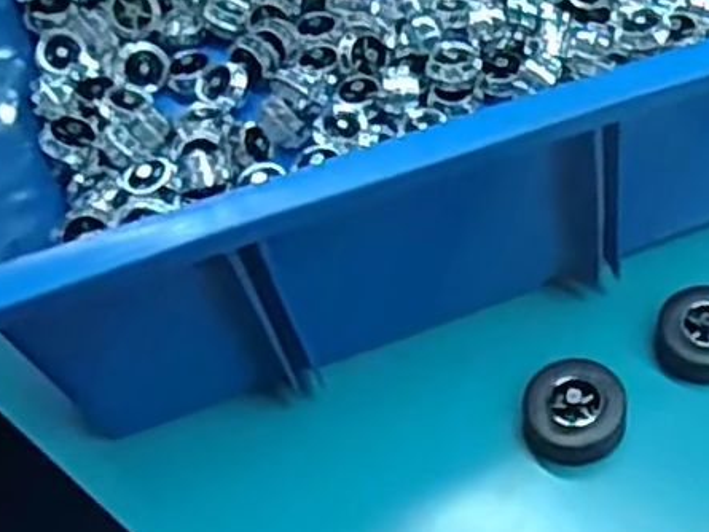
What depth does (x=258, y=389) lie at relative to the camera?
40.4 centimetres

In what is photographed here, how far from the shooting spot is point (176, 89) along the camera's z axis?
0.508 metres

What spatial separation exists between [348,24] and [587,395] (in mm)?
229

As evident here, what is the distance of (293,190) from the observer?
319 mm

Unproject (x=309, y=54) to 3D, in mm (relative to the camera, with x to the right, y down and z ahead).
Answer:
(-20, -103, 497)

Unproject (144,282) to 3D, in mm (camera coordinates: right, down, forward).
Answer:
(-63, 5, 326)

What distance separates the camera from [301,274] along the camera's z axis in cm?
34.7

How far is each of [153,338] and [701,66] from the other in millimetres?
209

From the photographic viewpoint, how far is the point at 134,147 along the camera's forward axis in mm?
477

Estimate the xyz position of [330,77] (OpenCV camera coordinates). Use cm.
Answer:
(-1.0, -9.0, 48.8)

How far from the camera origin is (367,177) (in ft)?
1.044

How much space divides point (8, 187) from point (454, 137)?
0.236 m

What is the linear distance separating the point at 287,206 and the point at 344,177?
0.020 metres

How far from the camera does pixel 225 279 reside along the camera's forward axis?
33.6 cm

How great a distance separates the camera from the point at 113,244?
0.317 meters

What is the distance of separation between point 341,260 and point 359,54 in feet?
0.547

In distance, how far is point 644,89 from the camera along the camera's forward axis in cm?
32.4
